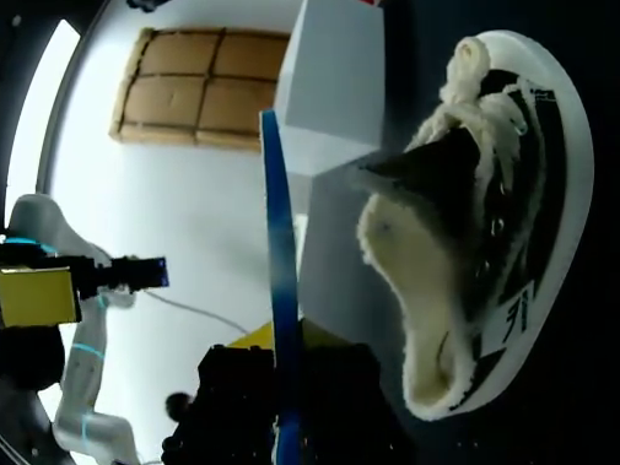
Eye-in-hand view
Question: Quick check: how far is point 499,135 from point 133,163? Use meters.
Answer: About 1.728 m, straight-line.

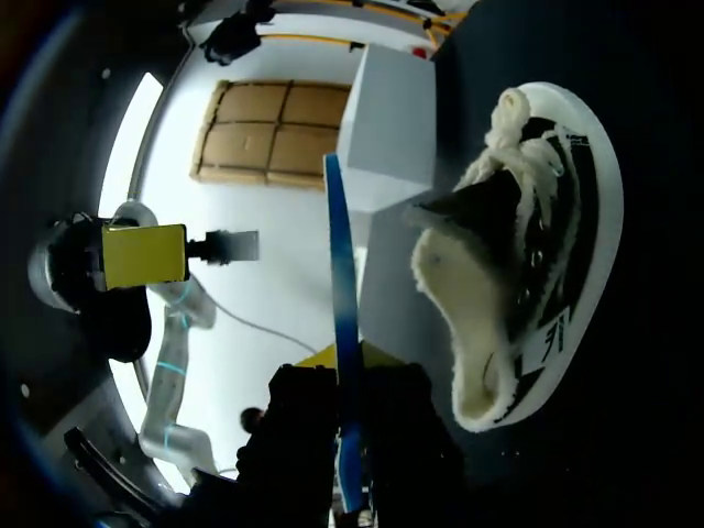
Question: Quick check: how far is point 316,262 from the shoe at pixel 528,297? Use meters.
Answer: About 1.514 m, straight-line.

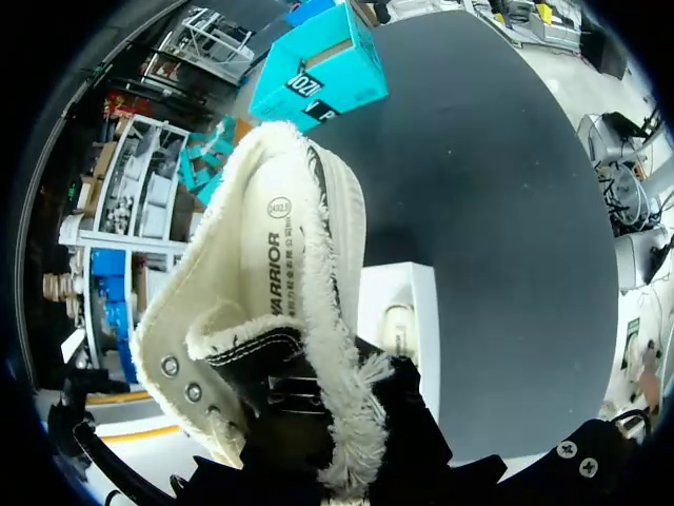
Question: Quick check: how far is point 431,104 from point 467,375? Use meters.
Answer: About 0.497 m, straight-line.

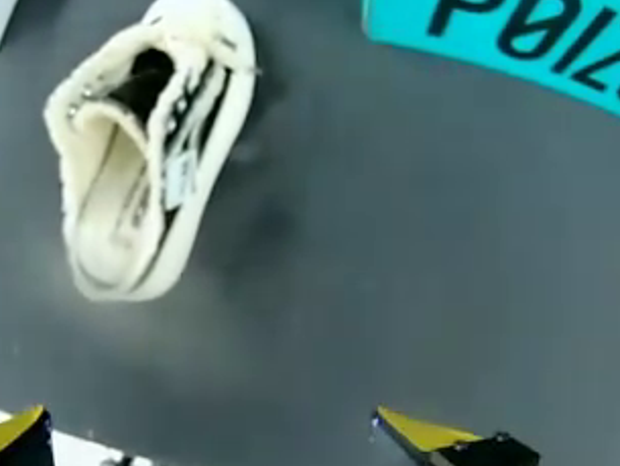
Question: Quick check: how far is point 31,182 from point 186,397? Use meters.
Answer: About 0.233 m, straight-line.

